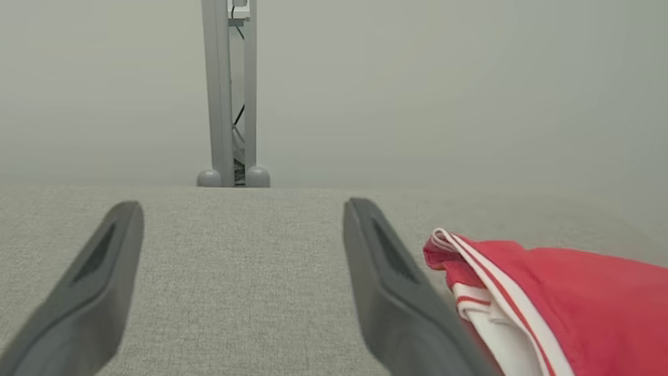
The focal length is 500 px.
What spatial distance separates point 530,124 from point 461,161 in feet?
0.362

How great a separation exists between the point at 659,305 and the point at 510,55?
21.25 inches

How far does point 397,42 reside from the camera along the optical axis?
2.378ft

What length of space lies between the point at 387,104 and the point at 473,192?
0.948ft

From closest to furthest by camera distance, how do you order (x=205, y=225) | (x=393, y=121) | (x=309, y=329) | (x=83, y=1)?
(x=309, y=329) → (x=205, y=225) → (x=83, y=1) → (x=393, y=121)

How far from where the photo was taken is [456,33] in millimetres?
730

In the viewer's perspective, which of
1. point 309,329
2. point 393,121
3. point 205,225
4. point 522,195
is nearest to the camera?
point 309,329

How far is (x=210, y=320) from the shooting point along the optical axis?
1.017ft

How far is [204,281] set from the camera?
34.1cm

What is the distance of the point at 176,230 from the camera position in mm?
399

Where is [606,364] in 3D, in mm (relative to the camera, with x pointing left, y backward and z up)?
(-121, -252, -80)

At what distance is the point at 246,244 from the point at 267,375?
5.04 inches

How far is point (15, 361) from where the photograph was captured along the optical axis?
0.062 metres

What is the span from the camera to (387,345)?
0.089 meters

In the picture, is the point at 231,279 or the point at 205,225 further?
the point at 205,225

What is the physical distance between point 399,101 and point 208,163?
0.308 meters

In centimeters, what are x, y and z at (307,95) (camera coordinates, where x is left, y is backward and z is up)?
(4.1, -74.5, 13.9)

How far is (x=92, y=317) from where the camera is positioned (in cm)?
7.5

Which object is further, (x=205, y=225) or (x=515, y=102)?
(x=515, y=102)

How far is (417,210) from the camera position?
1.525 ft

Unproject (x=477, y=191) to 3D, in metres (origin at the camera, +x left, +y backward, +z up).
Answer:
(-0.134, -0.516, -0.002)

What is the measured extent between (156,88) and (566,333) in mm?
616

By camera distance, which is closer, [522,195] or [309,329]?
[309,329]
